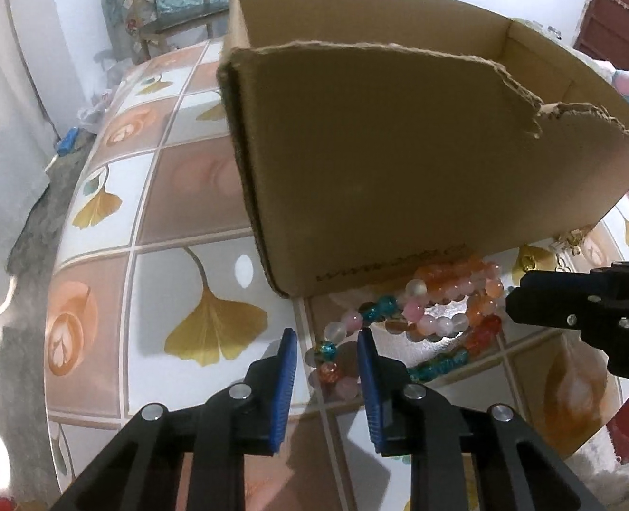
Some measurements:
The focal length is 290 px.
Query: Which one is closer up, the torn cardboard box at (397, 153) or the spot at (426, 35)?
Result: torn cardboard box at (397, 153)
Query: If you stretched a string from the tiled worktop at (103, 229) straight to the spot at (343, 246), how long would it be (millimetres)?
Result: 164
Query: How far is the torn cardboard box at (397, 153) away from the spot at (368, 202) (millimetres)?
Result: 19
